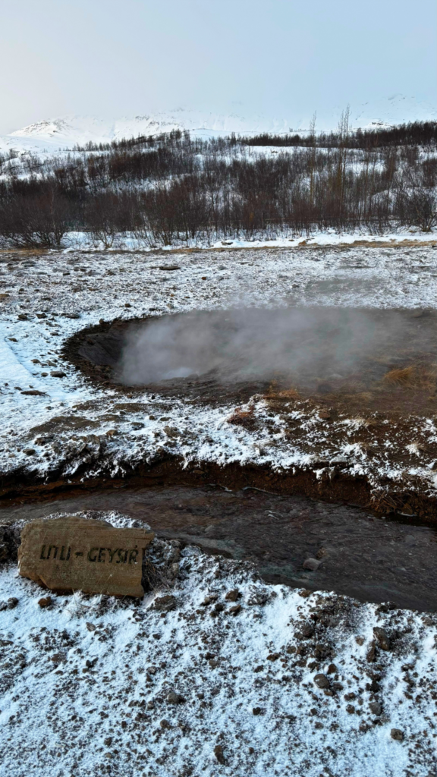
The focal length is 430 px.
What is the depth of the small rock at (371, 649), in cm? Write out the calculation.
Edges: (372, 640), (372, 662)
Real size ~ 13.7 cm
Size in pixels = 662 - 640 = 22 px
Distance from the camera = focal length * real size / size in pixels = 430 * 13.7 / 22 = 267.8 cm
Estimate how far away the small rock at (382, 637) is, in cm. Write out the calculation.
Edges: (378, 627), (386, 650)
Real size ~ 16.1 cm
Size in pixels = sqrt((386 - 378)**2 + (650 - 627)**2) = 24 px
Distance from the camera = focal length * real size / size in pixels = 430 * 16.1 / 24 = 288.5 cm
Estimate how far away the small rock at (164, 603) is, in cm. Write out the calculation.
Edges: (153, 603), (177, 603)
Real size ~ 17.2 cm
Size in pixels = 177 - 153 = 24 px
Distance from the camera = focal length * real size / size in pixels = 430 * 17.2 / 24 = 308.2 cm
